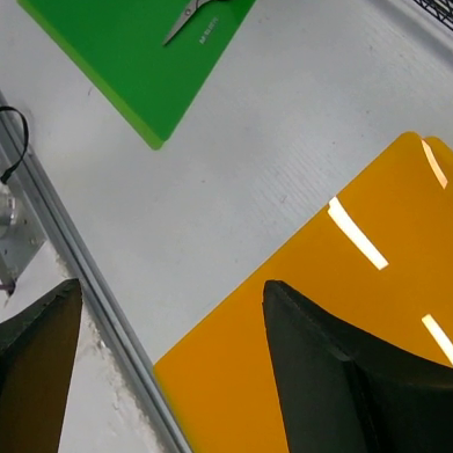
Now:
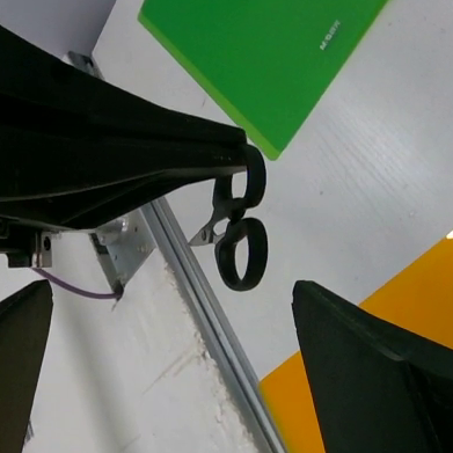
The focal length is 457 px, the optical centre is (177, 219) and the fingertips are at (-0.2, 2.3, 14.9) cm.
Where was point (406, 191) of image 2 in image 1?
[277, 178]
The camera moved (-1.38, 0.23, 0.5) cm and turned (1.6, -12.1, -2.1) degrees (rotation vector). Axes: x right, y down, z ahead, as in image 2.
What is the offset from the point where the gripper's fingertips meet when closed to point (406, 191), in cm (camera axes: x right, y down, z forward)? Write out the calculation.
In image 1: (277, 178)
Lens distortion: small, but the shift is too small to rely on once the turn is undone
Estimated depth ≈ 33.0 cm
Right of the camera ≈ 16.7 cm
Down from the camera ≈ -2.0 cm
From the fingertips = (right, down, depth) − fingertips = (16.7, -2.0, 33.0) − (-0.2, 2.3, 14.9) = (16.9, -4.3, 18.1) cm
Would closing now pinch that exact spot? no
